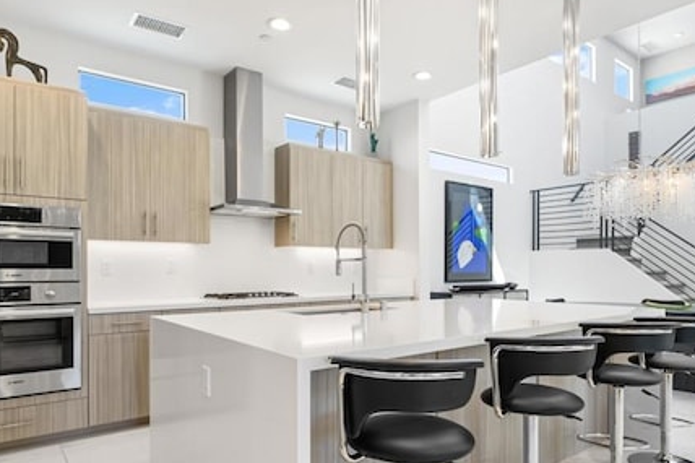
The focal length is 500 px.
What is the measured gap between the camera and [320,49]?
470cm

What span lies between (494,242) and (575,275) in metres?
1.51

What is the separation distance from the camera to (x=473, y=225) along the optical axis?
747 centimetres

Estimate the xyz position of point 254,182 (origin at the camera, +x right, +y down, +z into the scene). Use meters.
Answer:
(-0.92, -0.46, 5.03)

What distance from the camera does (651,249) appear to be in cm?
907

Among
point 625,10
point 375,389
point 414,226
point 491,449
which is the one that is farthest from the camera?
point 414,226

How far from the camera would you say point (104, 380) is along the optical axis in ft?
12.4

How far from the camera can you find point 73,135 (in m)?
3.81

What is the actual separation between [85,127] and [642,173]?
6.06 m

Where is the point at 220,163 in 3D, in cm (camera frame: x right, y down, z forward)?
(-128, -67, 516)

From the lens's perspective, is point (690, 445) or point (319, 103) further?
point (319, 103)

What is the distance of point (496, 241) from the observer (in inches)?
316

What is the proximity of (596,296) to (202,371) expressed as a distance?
24.1 ft

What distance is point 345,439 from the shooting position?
5.31ft

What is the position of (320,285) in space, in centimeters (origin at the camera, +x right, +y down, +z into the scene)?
(-31, 64, 583)

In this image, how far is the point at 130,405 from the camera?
12.7 ft

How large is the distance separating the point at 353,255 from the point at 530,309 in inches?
123

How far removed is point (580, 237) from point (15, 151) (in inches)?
328

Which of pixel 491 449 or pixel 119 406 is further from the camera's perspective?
pixel 119 406

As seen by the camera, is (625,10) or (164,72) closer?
(625,10)

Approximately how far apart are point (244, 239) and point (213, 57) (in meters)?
1.76

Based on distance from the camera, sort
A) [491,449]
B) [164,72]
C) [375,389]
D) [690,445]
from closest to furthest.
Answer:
[375,389] < [491,449] < [690,445] < [164,72]

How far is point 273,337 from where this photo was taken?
6.37 ft
